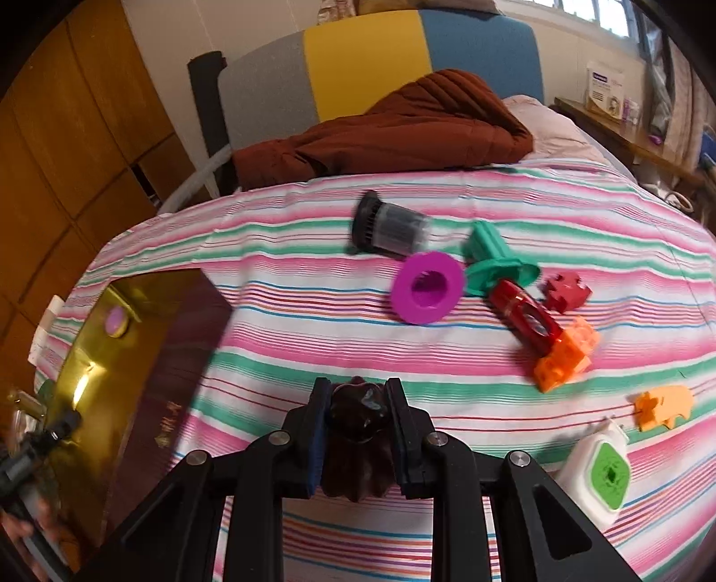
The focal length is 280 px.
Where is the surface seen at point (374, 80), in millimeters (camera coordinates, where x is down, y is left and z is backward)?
(-688, -54, -597)

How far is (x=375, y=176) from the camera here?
1.131 feet

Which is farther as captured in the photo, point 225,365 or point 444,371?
point 225,365

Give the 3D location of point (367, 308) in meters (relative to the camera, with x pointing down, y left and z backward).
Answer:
(-0.003, -0.009, -0.217)

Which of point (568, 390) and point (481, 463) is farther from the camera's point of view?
point (568, 390)

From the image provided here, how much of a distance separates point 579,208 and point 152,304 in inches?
22.20

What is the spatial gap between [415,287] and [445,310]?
29 millimetres

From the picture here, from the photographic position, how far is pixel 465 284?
20.0cm

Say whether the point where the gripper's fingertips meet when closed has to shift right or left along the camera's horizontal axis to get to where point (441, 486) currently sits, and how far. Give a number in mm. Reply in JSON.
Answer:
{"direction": "right", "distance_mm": 21}

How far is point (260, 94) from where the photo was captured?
2.204 ft

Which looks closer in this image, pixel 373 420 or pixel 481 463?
pixel 481 463

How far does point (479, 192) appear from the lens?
287mm

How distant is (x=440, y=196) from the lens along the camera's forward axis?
0.961ft

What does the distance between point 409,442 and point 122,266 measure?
644 mm

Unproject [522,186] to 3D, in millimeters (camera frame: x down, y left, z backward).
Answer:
(-165, -218, -283)

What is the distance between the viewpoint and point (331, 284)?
23.9cm

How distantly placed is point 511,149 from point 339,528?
417 mm

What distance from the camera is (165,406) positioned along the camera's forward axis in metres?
0.165

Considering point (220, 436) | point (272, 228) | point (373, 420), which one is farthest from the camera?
point (272, 228)

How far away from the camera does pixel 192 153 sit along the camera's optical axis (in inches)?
43.71

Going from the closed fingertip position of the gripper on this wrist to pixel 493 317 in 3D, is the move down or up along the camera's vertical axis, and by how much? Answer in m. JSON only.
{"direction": "up", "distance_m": 0.033}

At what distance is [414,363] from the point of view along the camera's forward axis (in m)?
0.183

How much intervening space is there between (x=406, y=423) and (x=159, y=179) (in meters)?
1.433

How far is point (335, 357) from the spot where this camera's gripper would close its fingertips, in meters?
0.069

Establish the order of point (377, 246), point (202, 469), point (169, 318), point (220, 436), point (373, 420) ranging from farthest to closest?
point (169, 318), point (377, 246), point (220, 436), point (373, 420), point (202, 469)

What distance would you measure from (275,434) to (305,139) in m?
0.459

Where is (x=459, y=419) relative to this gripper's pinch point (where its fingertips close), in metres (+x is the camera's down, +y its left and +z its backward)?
(0.030, -0.063, -0.024)
